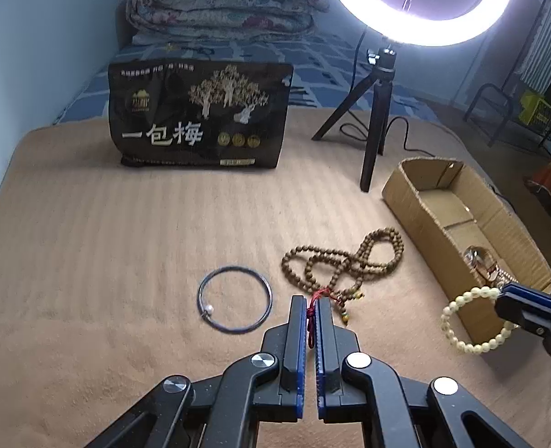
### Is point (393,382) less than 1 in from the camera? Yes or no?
no

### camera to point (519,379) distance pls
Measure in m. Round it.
Roughly 0.21 m from the viewpoint.

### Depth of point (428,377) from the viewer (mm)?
That's 218 mm.

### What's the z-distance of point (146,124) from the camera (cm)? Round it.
Approximately 32 cm.

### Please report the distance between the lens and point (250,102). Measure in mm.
The camera is 323 mm from point (250,102).

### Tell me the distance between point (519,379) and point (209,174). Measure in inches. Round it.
19 in or so.

